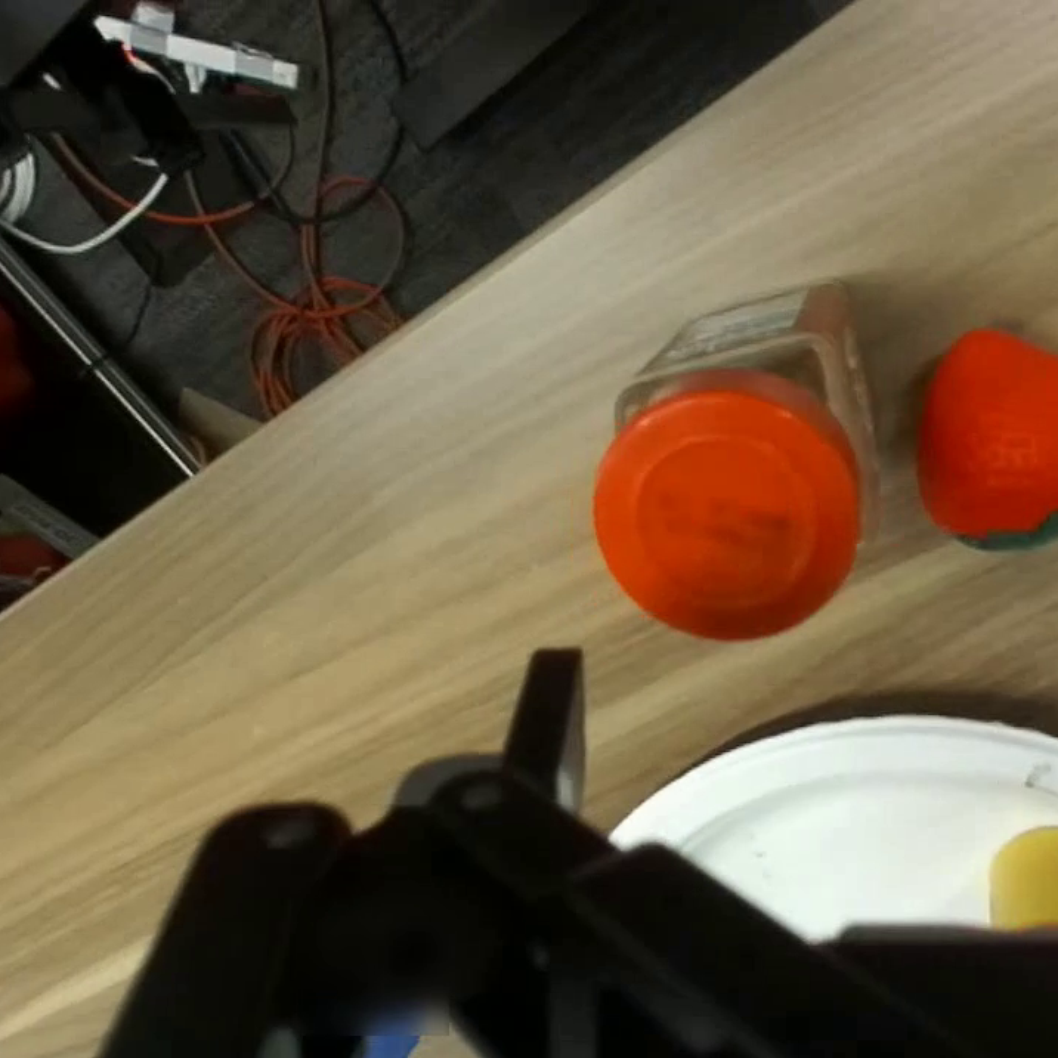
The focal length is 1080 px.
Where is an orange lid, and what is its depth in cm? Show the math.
Position in the image: (730, 467)
Edge pixels: (727, 370), (727, 639)
Size in pixels = 639 - 370 = 269 px
True size ~ 4.5 cm
Distance from the camera = focal length * true size / size in pixels = 1080 * 4.5 / 269 = 18.1 cm
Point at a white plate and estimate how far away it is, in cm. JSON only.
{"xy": [848, 817], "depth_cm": 31.3}
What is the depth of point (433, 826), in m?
0.11
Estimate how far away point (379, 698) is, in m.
0.33
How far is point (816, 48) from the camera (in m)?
0.24
